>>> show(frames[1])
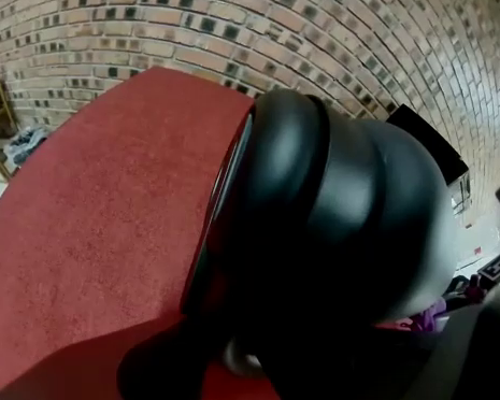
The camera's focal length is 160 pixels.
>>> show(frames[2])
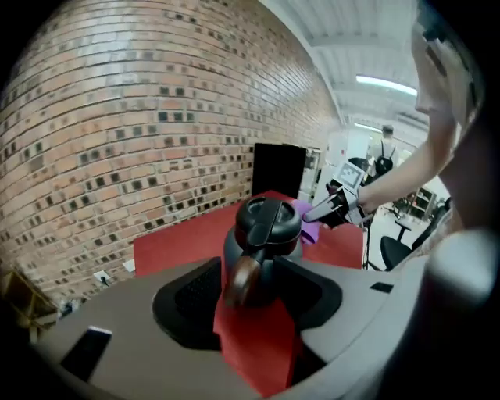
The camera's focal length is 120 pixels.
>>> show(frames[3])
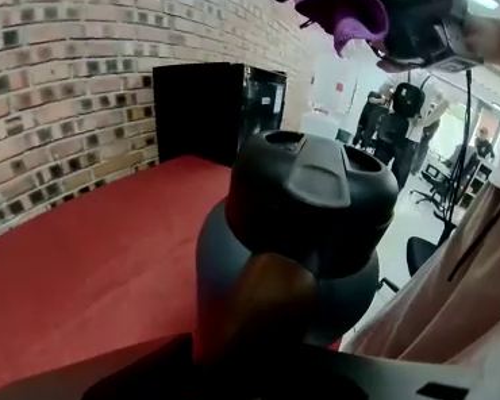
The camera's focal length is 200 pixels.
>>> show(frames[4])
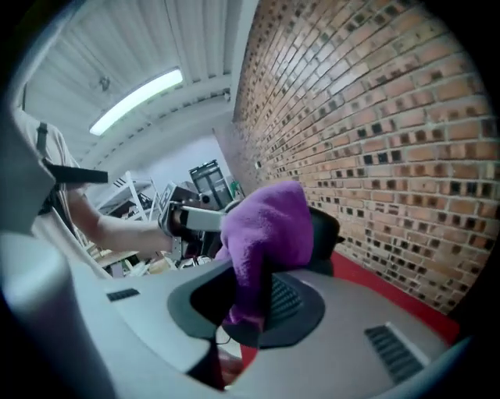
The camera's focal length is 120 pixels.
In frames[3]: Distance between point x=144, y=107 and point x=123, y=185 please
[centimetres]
44.9 cm
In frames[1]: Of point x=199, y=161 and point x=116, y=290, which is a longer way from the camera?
point x=199, y=161
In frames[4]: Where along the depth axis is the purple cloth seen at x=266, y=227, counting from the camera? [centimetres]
9.4 cm
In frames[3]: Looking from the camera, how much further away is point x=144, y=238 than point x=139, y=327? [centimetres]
13.0 cm
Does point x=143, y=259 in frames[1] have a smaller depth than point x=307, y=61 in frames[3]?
yep
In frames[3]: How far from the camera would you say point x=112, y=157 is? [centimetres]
67.8 cm
